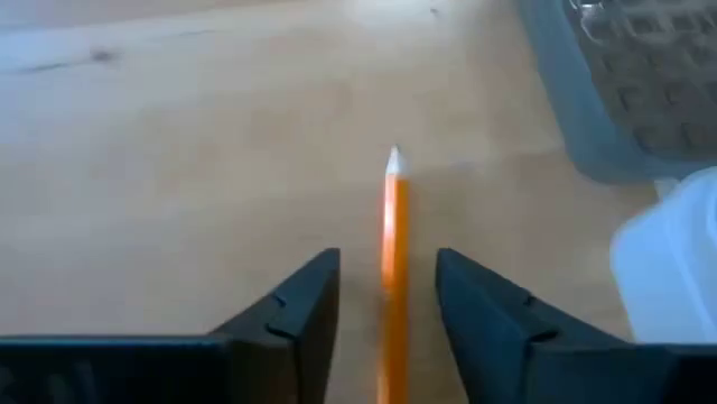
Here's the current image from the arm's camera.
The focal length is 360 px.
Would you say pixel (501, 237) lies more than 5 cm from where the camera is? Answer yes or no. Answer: Yes
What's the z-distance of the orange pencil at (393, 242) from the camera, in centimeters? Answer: 11.5 cm
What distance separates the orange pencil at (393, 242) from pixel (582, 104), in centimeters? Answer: 9.0 cm
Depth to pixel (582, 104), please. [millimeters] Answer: 135 mm
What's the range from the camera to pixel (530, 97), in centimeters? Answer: 13.8 cm
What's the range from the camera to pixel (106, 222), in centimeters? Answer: 11.7 cm
